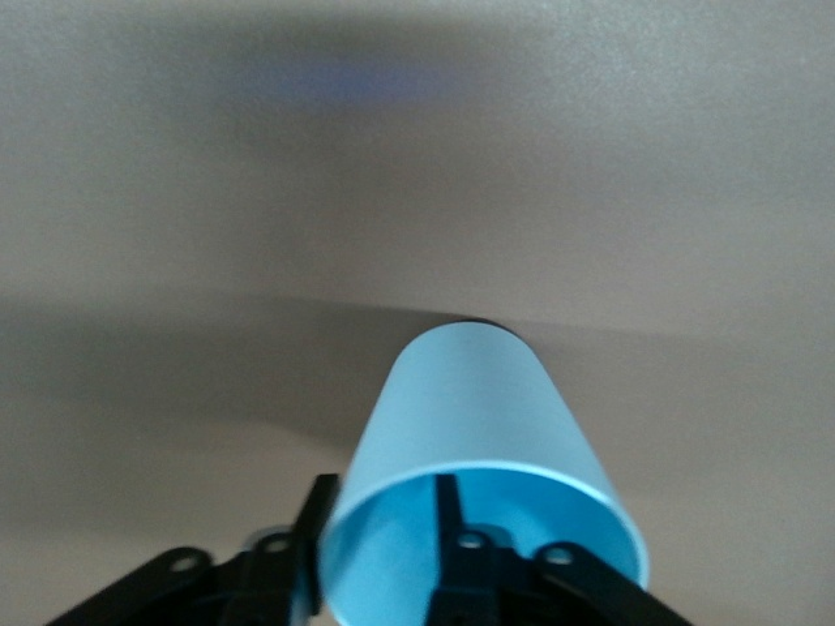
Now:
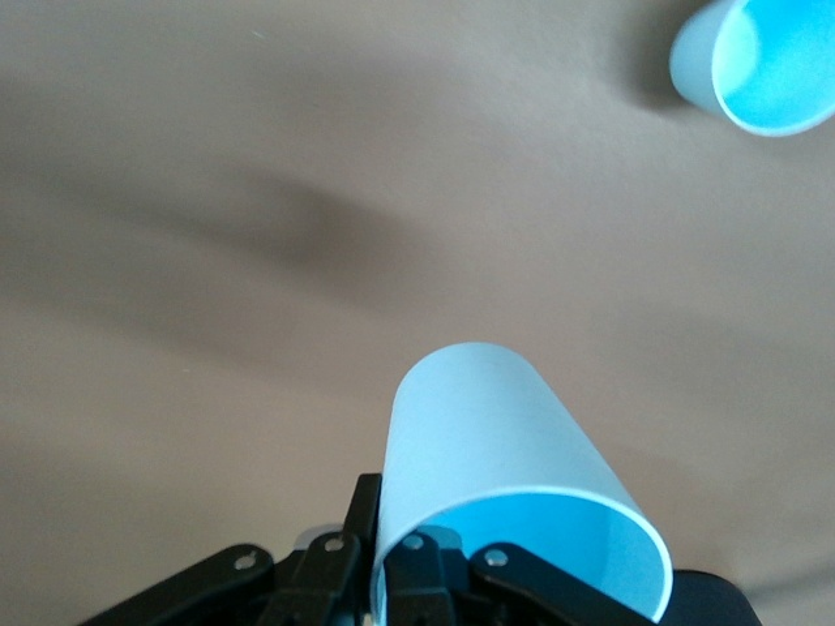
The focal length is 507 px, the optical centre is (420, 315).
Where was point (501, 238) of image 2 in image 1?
[145, 268]
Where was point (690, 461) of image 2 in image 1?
[687, 590]
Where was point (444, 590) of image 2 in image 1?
on the gripper
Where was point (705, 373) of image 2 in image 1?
[662, 445]
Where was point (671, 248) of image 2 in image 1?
[494, 212]
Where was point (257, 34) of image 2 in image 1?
out of view
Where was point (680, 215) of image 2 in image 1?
[486, 133]
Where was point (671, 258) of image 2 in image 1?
[503, 235]
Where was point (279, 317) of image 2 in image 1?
out of view
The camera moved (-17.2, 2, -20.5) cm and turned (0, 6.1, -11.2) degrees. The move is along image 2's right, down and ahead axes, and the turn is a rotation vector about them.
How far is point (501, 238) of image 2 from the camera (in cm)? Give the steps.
In image 1: (145, 268)
Lens distortion: small
Corrected for the turn = (145, 268) rotated by (0, -6.1, 11.2) degrees = (87, 203)
Shift in x = 87 - 501 = -414 px
Pixels from centre = 87 - 420 = -333 px
Depth = (focal length × move right - pixels from centre × move ahead) / shift = (507 × (-17.2) - (-333) × (-20.5)) / (-414) = (-8720.4 - 6826.5) / (-414) = -15546.9 / (-414) = 37.6 cm
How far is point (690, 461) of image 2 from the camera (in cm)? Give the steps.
In image 1: (687, 590)
Lens distortion: small
Corrected for the turn = (687, 590) rotated by (0, -6.1, 11.2) degrees = (567, 618)
Shift in y = 618 - 461 = 157 px
Pixels from centre = 618 - 315 = 303 px
Depth = (focal length × move down - pixels from centre × move ahead) / shift = (507 × 2 - 303 × (-20.5)) / 157 = (1014 - (-6211.5)) / 157 = 7225.5 / 157 = 46.0 cm
